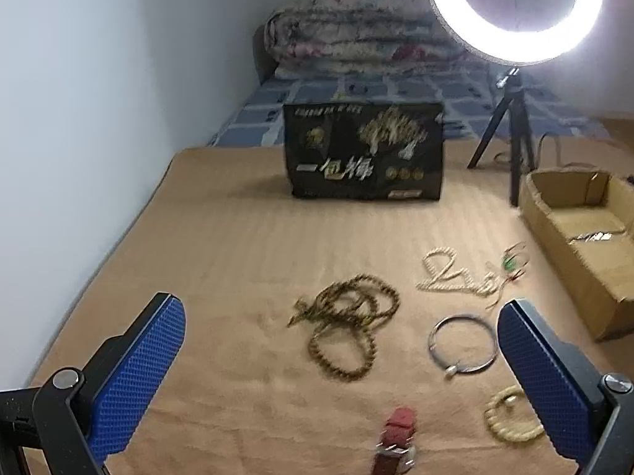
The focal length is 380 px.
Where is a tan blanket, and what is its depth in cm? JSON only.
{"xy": [224, 247], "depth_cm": 48.6}
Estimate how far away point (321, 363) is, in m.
0.33
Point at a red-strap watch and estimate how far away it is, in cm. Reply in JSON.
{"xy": [394, 445], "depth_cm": 21.5}
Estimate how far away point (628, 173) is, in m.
0.59
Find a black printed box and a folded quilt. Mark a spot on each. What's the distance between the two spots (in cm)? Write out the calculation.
Black printed box: pixel (363, 150), depth ≈ 54.9 cm
Folded quilt: pixel (354, 26), depth ≈ 118.6 cm
Offset in the image plane ≈ 48.6 cm
Depth offset = 118.6 - 54.9 = 63.7 cm
Distance = sqrt(offset in the image plane^2 + depth offset^2) = sqrt(48.6^2 + 63.7^2) = 80.1 cm
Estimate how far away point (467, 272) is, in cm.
42.1
